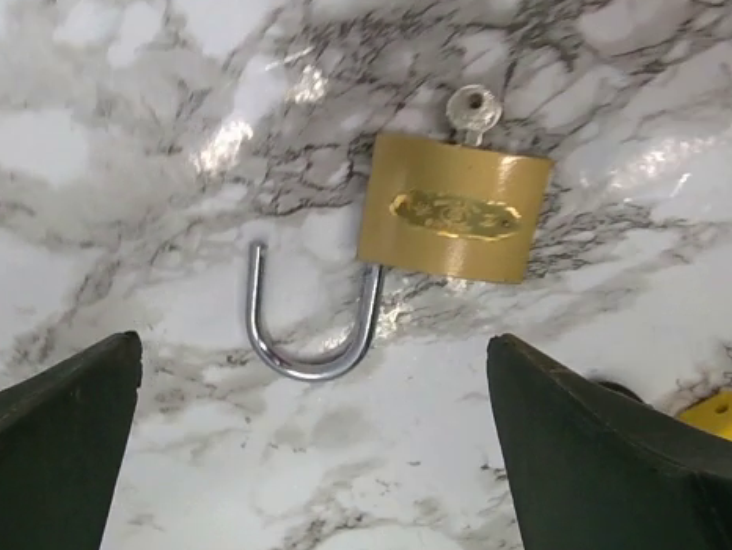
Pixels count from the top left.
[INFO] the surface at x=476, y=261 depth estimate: 0.238 meters
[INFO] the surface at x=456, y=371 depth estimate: 0.275 meters
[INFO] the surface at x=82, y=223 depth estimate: 0.250 meters
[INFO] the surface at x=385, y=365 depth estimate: 0.273 meters
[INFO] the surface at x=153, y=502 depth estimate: 0.296 meters
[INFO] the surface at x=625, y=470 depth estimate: 0.082 meters
